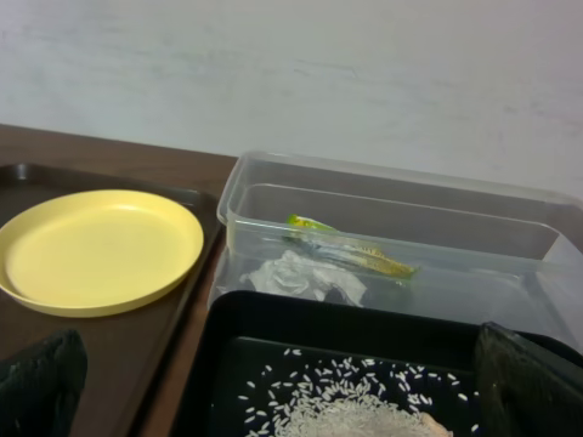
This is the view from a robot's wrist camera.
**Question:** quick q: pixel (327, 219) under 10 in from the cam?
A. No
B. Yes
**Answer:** A

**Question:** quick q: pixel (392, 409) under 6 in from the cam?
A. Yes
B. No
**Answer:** B

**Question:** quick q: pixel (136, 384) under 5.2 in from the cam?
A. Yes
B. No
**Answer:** B

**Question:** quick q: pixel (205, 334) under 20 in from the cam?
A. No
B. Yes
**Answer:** B

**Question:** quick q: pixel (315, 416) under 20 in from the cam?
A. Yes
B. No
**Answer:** A

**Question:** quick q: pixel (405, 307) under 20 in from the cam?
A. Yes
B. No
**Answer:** A

